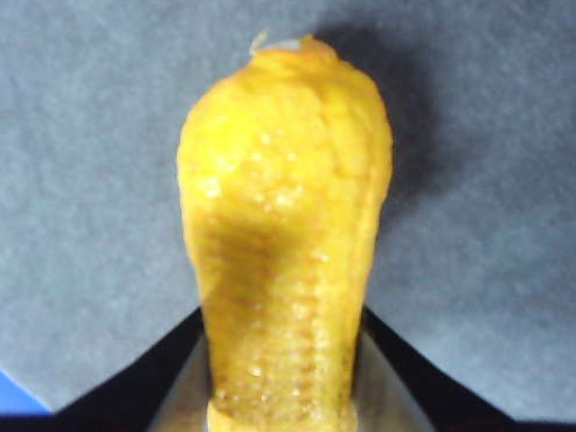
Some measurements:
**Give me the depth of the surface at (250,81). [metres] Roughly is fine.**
0.09

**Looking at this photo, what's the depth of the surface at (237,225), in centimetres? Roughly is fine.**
10

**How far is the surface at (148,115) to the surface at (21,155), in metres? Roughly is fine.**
0.04

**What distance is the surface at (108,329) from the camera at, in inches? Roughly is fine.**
6

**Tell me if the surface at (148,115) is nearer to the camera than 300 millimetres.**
Yes.

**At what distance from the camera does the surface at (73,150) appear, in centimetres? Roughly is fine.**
14

